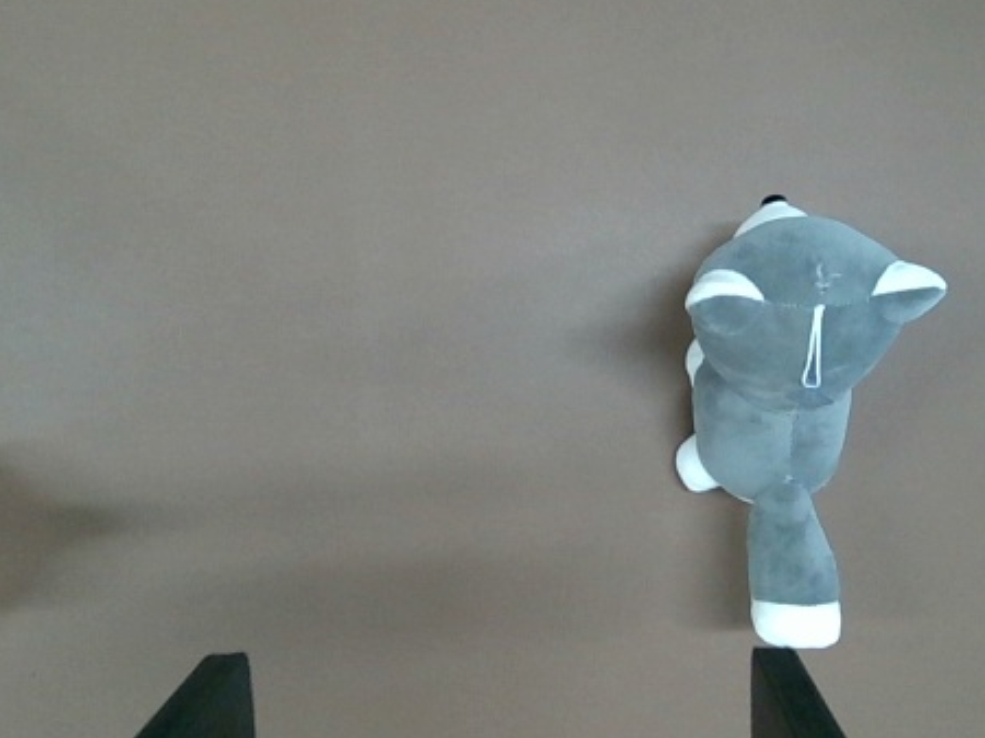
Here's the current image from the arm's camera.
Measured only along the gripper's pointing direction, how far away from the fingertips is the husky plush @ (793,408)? 33.3 centimetres.
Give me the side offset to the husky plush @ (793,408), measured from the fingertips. 15.1 centimetres right.
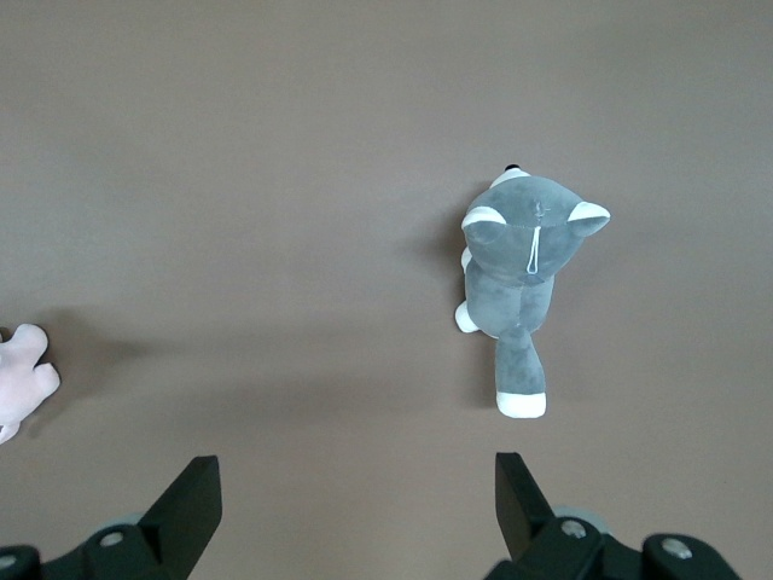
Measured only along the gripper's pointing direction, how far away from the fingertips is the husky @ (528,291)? 33.6 centimetres.
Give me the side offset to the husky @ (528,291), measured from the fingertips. 16.1 centimetres right.
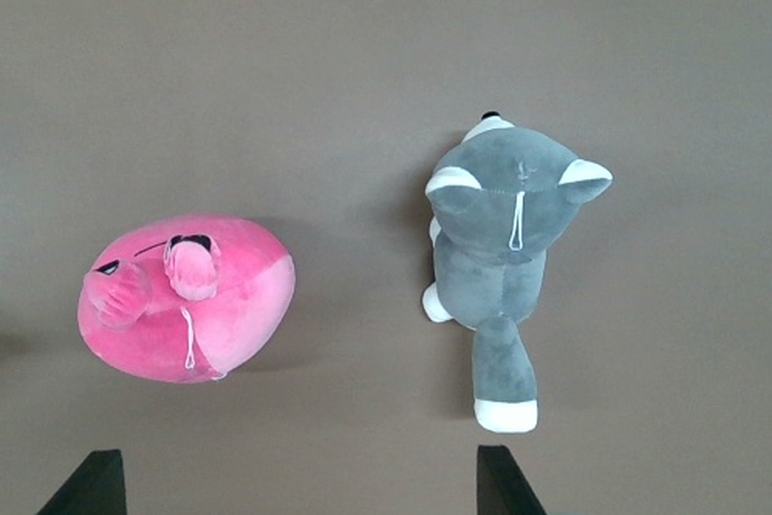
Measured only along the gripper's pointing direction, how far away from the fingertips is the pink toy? 27.4 centimetres.
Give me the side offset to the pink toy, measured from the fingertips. 10.0 centimetres left.
